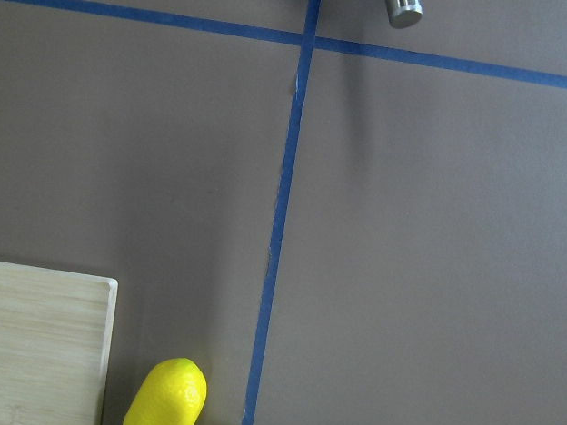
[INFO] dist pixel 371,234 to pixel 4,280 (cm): 31.7
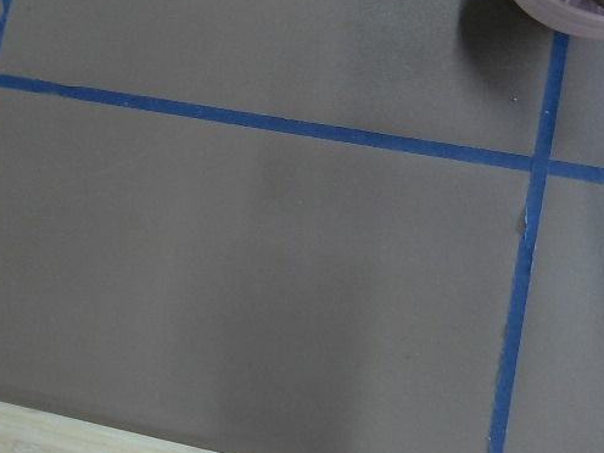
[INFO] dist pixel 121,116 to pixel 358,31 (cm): 18.3
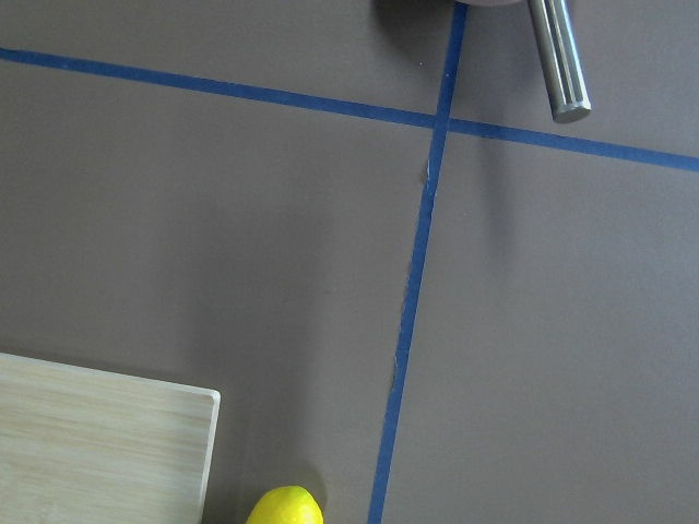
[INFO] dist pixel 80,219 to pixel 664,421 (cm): 47.2
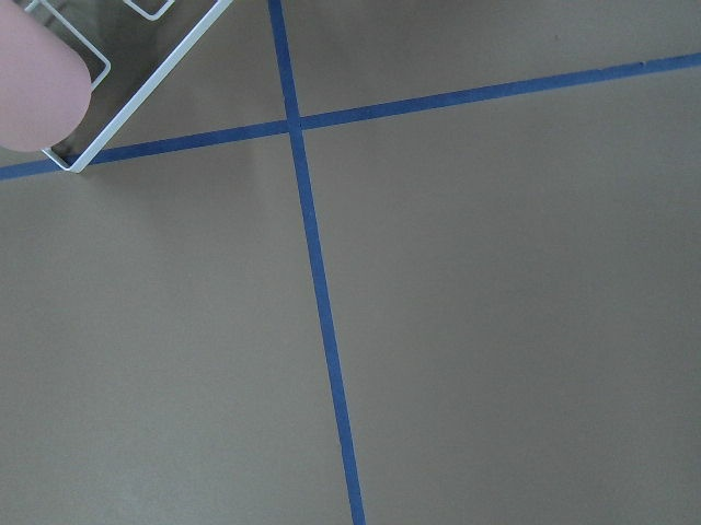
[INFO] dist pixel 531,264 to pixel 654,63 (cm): 17.6
